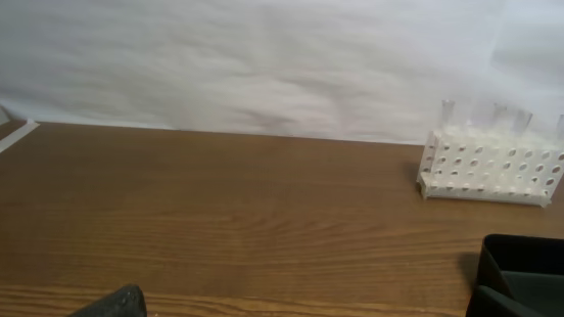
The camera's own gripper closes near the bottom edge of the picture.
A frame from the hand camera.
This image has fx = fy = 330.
By how much, and which way, is the black tray at (x=559, y=303) off to the side of the gripper?
right 240 millimetres
how far ahead of the gripper tips is the black tray at (x=559, y=303) along its axis
around 181 millimetres
